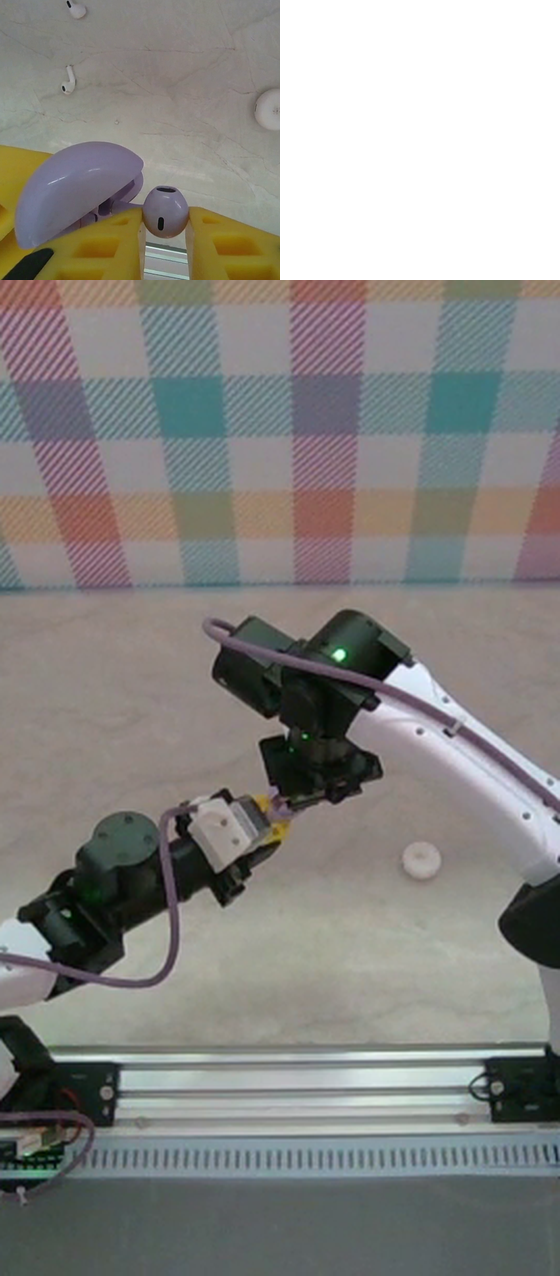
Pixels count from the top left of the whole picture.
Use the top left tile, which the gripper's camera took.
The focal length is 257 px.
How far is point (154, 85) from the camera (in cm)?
30.0
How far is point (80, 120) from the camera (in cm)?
31.0
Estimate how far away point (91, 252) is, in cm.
7.2
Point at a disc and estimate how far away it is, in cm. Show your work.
Position in the image: (276, 108)
Endpoints: (276, 89), (276, 130)
Apparent span = 130 - 89 = 41 px
Real span ≈ 4.8 cm
Distance from the camera = focal length × real span / apparent span = 257 × 4.8 / 41 = 30.1 cm
